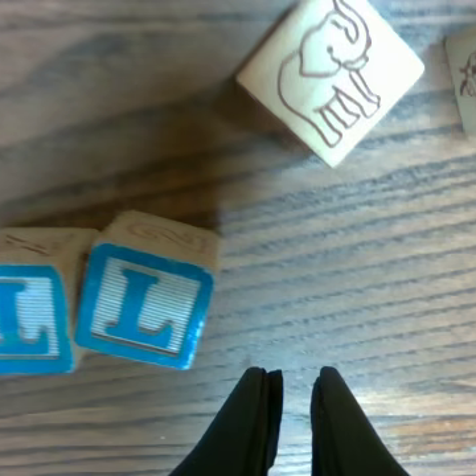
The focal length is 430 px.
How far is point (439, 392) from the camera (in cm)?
15.9
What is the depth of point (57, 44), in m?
0.116
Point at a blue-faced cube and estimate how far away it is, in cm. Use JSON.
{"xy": [7, 286], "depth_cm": 10.1}
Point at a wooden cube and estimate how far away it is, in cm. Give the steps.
Position in the image: (332, 70)
Endpoints: (282, 24), (383, 115)
Size in pixels = sqrt((383 - 282)**2 + (115 - 24)**2) = 136 px
Actual size ~ 2.9 cm
Distance = focal length * actual size / size in pixels = 430 * 2.9 / 136 = 9.2 cm
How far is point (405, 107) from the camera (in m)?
0.127
